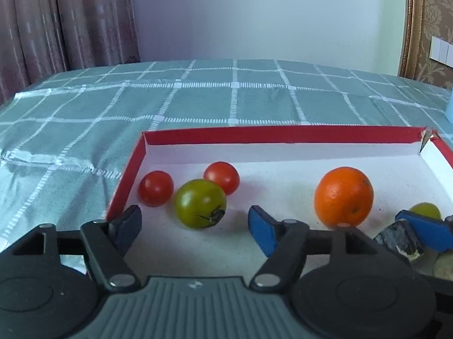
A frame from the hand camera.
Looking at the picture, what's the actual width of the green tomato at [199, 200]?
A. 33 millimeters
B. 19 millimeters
A.
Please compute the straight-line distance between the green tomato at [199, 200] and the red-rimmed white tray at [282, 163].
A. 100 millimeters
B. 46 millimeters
A.
